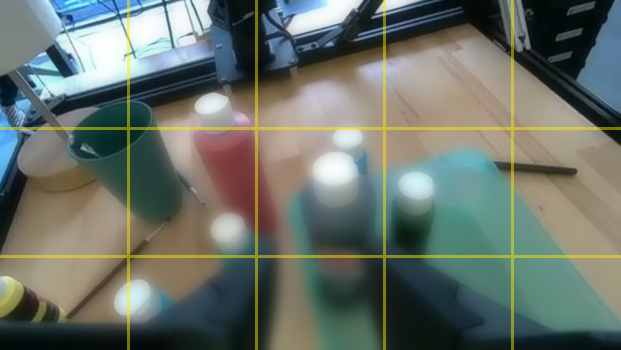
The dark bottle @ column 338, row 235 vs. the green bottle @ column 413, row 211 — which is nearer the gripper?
the dark bottle
